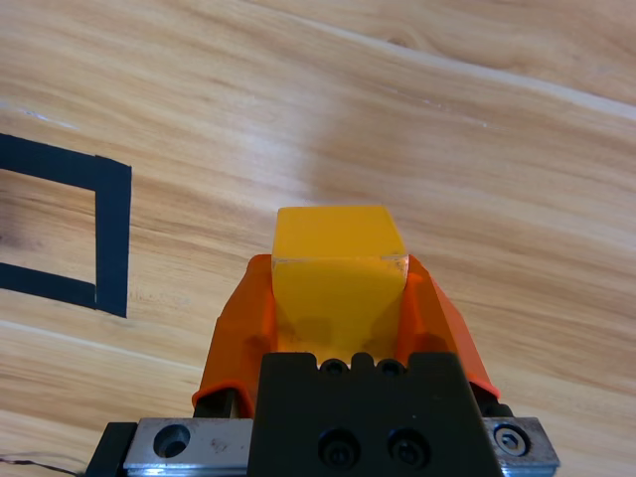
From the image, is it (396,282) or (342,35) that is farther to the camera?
(342,35)

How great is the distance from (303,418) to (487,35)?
0.173 metres

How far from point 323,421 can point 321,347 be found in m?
0.060

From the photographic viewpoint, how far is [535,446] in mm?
76

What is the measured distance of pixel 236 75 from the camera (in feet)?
0.592

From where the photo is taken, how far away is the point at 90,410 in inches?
11.44

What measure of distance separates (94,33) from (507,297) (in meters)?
0.251

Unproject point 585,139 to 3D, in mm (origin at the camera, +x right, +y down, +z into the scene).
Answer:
(126, -50, 181)

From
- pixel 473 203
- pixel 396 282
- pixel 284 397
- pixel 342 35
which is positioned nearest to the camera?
pixel 284 397

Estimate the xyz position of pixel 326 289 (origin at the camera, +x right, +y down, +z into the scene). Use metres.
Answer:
(0.003, 0.013, 0.118)

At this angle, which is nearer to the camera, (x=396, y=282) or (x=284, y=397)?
(x=284, y=397)

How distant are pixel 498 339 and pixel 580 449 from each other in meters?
0.121

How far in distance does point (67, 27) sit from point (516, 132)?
0.702 ft

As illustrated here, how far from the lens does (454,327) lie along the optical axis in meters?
0.103

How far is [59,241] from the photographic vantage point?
8.96 inches

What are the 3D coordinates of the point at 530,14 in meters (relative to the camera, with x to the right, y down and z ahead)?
(0.089, -0.098, 0.162)

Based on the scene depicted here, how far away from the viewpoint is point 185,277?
23.2cm

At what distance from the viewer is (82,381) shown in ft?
0.910

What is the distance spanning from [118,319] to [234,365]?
7.51 inches

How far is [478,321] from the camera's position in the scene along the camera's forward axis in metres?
0.230

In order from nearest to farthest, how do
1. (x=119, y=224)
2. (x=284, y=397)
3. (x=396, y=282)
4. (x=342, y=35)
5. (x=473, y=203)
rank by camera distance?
(x=284, y=397), (x=396, y=282), (x=342, y=35), (x=473, y=203), (x=119, y=224)

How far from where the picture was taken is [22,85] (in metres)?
0.190

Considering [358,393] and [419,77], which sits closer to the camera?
[358,393]
